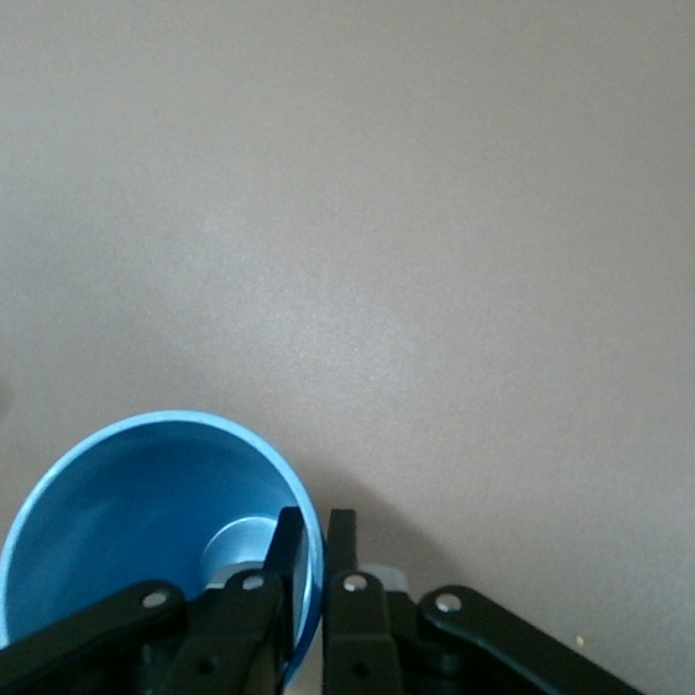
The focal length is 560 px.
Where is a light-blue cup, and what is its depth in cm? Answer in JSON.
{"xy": [173, 495], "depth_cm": 18.7}
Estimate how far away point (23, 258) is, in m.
0.275
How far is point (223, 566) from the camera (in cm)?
21.2
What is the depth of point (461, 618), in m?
0.107
